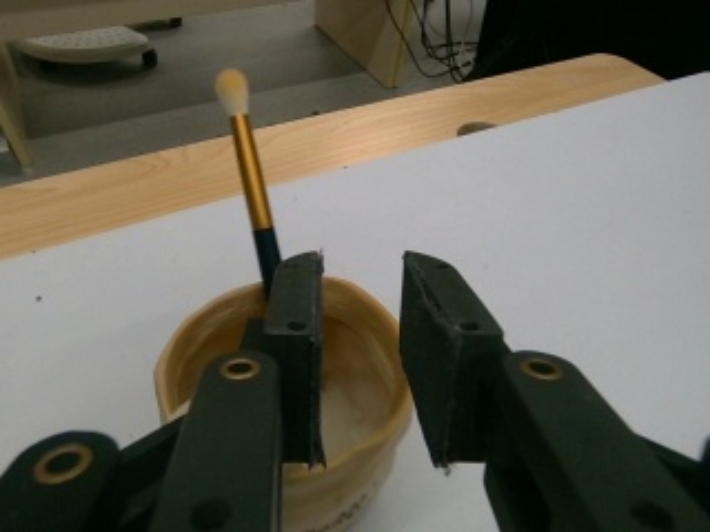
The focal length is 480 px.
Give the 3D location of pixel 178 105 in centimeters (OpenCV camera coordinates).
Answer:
(-54.7, -49.9, 144.6)

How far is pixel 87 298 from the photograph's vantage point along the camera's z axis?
24.0cm

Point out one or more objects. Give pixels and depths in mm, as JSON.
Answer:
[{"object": "cup", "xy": [362, 311], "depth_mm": 164}]

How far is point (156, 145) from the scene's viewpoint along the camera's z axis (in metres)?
1.305

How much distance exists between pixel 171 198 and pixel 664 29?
1245mm

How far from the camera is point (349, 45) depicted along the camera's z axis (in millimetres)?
1743

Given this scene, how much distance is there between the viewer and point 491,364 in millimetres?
77

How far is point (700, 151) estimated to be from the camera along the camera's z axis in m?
0.390

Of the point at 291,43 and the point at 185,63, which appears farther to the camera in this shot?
the point at 291,43

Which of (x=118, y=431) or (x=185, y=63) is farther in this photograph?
(x=185, y=63)

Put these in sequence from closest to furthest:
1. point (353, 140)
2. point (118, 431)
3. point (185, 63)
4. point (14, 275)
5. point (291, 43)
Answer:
point (118, 431) → point (14, 275) → point (353, 140) → point (185, 63) → point (291, 43)

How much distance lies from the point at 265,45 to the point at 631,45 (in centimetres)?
117.2

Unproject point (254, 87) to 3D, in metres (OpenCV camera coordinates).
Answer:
(-0.333, -0.587, 1.554)

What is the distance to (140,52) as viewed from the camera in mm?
1524

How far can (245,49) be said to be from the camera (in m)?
1.720

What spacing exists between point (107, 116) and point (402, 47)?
37.18 inches

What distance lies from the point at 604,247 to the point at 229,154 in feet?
0.873

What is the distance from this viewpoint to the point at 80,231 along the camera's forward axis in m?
0.296
